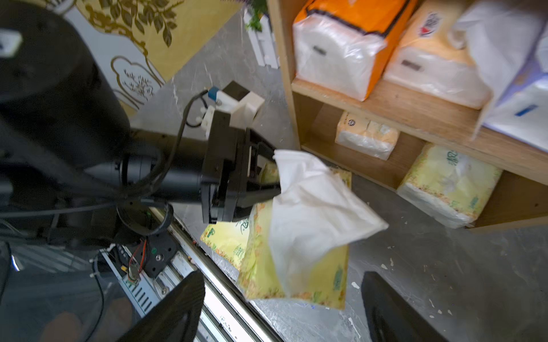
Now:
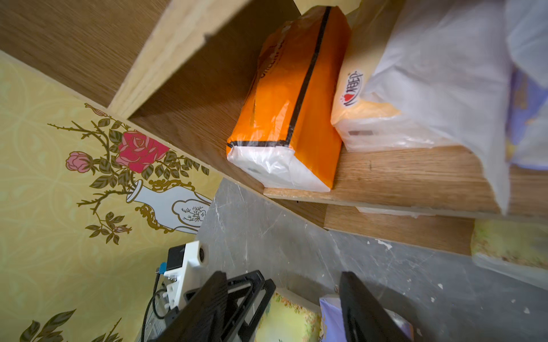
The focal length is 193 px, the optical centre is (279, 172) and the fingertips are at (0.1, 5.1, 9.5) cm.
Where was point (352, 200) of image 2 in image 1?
[376, 114]
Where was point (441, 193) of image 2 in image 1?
[436, 126]
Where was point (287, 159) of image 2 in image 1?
[373, 51]
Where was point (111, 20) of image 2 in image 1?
out of view
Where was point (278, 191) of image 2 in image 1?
[310, 86]
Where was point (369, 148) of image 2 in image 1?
[401, 83]
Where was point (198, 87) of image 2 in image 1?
out of view
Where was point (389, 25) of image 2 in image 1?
out of view
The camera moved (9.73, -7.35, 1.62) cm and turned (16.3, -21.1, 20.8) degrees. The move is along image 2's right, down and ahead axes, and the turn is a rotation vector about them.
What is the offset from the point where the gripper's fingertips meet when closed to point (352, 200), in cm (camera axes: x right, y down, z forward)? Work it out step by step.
Match in image 1: (376, 114)
Lens distortion: small
Corrected for the turn = (376, 114) rotated by (-16.3, 21.1, -20.8) degrees = (450, 112)
Parallax in x = 450 − 352 = 98 px
Pixels from centre = 450 − 279 = 171 px
Depth = (focal length × move right − pixels from centre × move ahead) ÷ parallax = (193 × 9.73 − 171 × 1.62) ÷ 98 = (1877.89 − 277.02) ÷ 98 = 1600.87 ÷ 98 = 16.3 cm
Right of the camera ≈ 6.1 cm
Down from the camera ≈ 2.2 cm
From the fingertips = (right, down, depth) − fingertips = (6.1, 2.2, 16.3) − (0.1, 5.1, 9.5) = (6.0, -2.9, 6.8) cm
Between the fingers? no
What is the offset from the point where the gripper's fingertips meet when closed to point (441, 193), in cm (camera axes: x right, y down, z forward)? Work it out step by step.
Match in image 1: (436, 126)
Lens distortion: small
Corrected for the turn = (436, 126) rotated by (-16.3, 21.1, -20.8) degrees = (552, 85)
Parallax in x = 552 − 441 = 111 px
Pixels from centre = 552 − 279 = 273 px
Depth = (focal length × move right − pixels from centre × move ahead) ÷ parallax = (193 × 9.73 − 273 × 1.62) ÷ 111 = (1877.89 − 442.26) ÷ 111 = 1435.63 ÷ 111 = 12.9 cm
Right of the camera = (x − centre x) × depth ÷ focal length = (441 − 279) × 12.9 ÷ 193 = 10.8 cm
Down from the camera = (y − centre y) × depth ÷ focal length = (193 − 172) × 12.9 ÷ 193 = 1.4 cm
From the fingertips = (right, down, depth) − fingertips = (10.8, 1.4, 12.9) − (0.1, 5.1, 9.5) = (10.7, -3.7, 3.4) cm
Between the fingers? no
